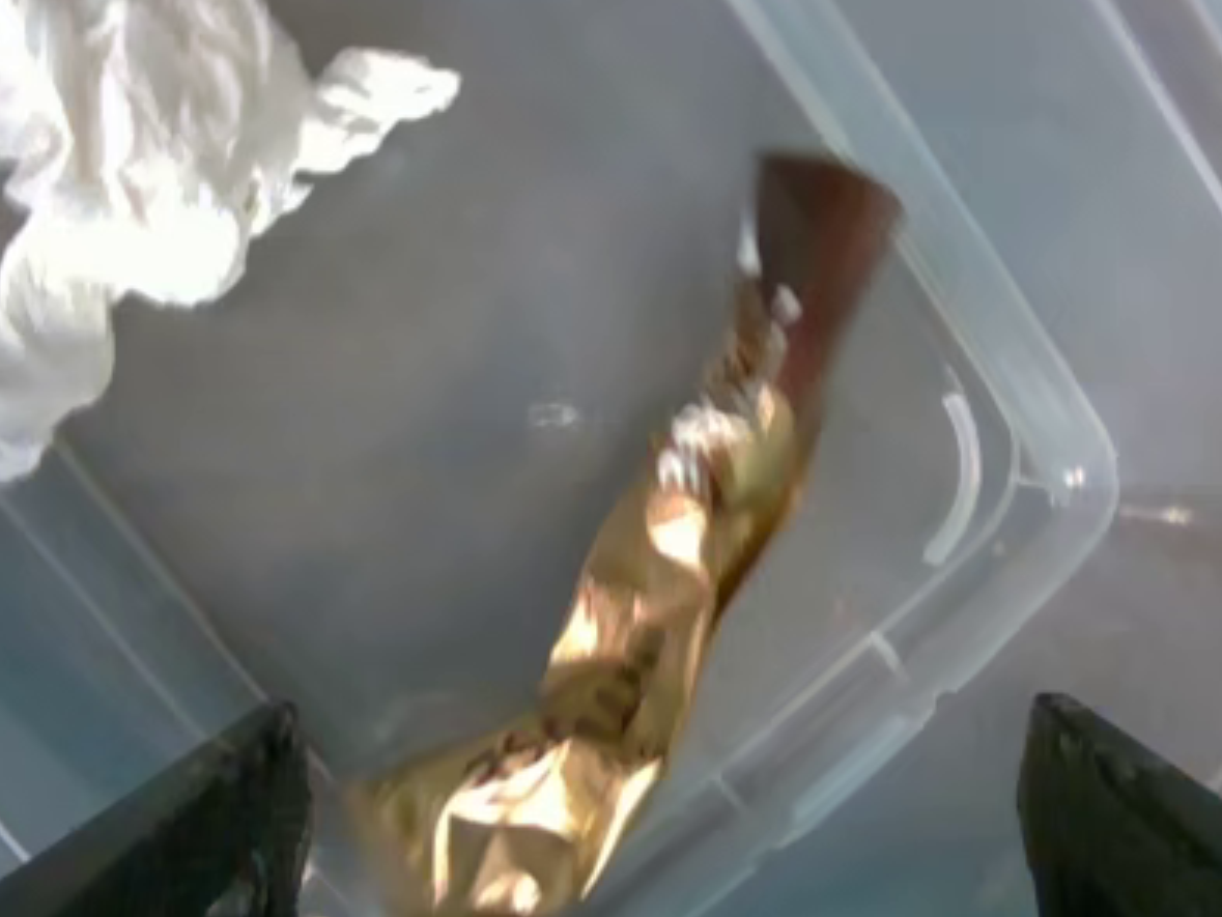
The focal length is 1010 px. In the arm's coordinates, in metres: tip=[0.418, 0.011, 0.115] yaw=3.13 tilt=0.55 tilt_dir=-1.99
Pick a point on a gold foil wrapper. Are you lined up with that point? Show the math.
Gold foil wrapper: pixel (495, 819)
Where the gripper would land: (530, 580)
Offset right in the picture ≈ -0.010 m
Offset up in the picture ≈ -0.035 m
Picture right, in the arm's axes = (cos(yaw), sin(yaw)) = (cos(3.13), sin(3.13)) = (-1.000, 0.012)
Picture up, in the arm's axes = (-sin(yaw), cos(yaw)) = (-0.012, -1.000)
Move = offset right * picture right + offset up * picture up = -0.010 * (-1.000, 0.012) + (-0.035) * (-0.012, -1.000) = (0.010, 0.035) m
Goal = tip + move = (0.418, 0.011) + (0.010, 0.035) = (0.428, 0.046) m
Distance to move = sqrt(0.010^2 + 0.035^2) = 0.036 m
Lined up (within 0.02 m)? 0.036 >= 0.02, so no
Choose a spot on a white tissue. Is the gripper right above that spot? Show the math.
White tissue: pixel (82, 63)
Where the gripper would land: (530, 580)
Offset right in the picture ≈ -0.075 m
Offset up in the picture ≈ 0.086 m
Picture right, in the arm's axes = (cos(yaw), sin(yaw)) = (cos(3.13), sin(3.13)) = (-1.000, 0.012)
Picture up, in the arm's axes = (-sin(yaw), cos(yaw)) = (-0.012, -1.000)
Move = offset right * picture right + offset up * picture up = -0.075 * (-1.000, 0.012) + 0.086 * (-0.012, -1.000) = (0.074, -0.087) m
Goal = tip + move = (0.418, 0.011) + (0.074, -0.087) = (0.492, -0.076) m
Distance to move = sqrt(0.074^2 + (-0.087)^2) = 0.114 m
Lined up (within 0.02 m)? 0.114 >= 0.02, so no
